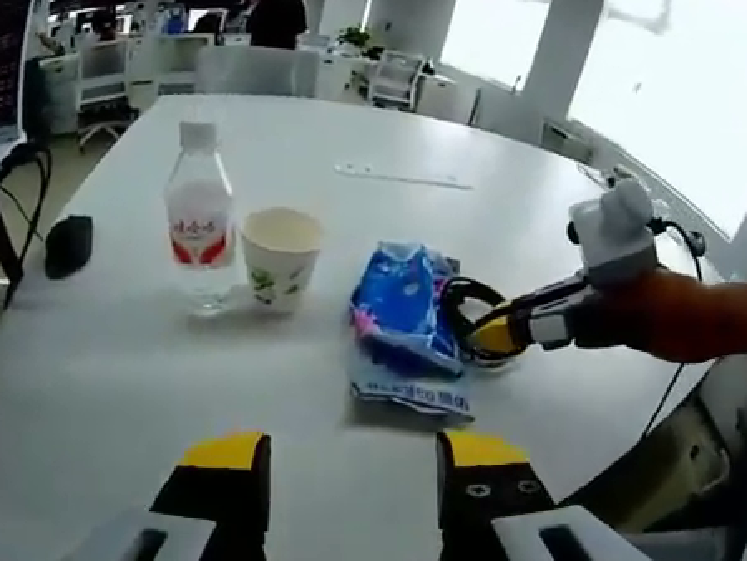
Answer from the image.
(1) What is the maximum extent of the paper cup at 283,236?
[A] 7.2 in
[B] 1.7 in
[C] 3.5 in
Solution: C
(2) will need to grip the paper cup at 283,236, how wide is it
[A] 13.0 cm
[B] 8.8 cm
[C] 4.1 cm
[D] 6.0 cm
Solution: D
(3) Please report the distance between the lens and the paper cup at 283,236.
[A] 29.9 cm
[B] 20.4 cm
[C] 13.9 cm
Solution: A
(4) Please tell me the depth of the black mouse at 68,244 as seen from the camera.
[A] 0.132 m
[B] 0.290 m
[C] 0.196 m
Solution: B
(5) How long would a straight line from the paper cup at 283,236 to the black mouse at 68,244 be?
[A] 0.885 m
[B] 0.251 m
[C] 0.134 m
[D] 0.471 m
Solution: B
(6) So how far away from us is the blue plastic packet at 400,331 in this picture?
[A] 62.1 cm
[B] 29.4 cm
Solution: B
